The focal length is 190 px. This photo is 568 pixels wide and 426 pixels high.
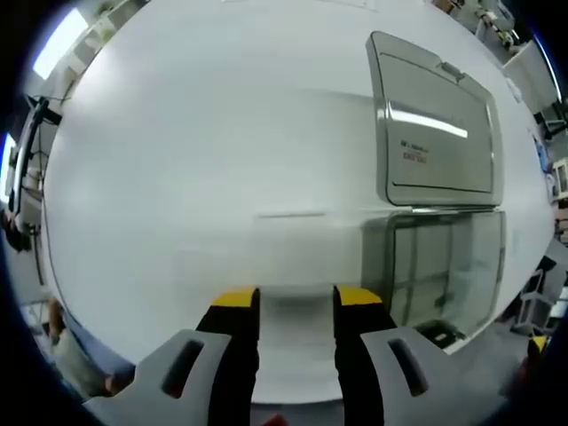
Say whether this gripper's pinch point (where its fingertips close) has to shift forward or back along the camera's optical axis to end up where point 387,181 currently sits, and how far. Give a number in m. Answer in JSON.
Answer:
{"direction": "back", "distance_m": 0.029}

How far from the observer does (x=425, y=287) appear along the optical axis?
5.20 inches

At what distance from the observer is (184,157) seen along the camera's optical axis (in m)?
0.137

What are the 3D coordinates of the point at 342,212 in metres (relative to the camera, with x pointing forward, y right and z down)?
(0.137, 0.037, 0.004)

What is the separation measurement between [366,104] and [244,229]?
0.154m

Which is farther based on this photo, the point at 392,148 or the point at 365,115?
the point at 365,115

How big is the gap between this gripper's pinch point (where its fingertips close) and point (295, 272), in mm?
9

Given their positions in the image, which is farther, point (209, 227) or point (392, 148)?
point (209, 227)

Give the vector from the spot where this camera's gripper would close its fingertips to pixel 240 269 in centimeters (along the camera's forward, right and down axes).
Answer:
(0.6, -3.5, -0.5)

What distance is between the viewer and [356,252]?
0.134 meters

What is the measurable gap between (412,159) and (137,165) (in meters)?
0.229

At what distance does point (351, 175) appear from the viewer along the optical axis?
0.459 ft

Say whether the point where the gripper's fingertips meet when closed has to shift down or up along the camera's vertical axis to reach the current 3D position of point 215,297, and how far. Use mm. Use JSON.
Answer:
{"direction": "down", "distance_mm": 20}

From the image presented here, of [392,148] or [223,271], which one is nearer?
[392,148]

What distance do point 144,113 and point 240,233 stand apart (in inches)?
6.90

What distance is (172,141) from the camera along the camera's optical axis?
0.454ft

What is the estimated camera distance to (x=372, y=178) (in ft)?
0.461

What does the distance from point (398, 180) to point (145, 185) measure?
199 millimetres

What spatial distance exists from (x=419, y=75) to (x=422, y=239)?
0.438 feet

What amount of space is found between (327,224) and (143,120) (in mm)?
213

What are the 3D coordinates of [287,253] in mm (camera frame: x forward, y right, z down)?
(133, -3, 33)

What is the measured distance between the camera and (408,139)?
0.097 metres

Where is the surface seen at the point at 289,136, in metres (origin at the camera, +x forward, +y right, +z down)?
(0.142, -0.001, -0.056)

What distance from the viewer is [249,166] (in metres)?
0.138

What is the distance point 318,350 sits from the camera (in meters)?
0.125
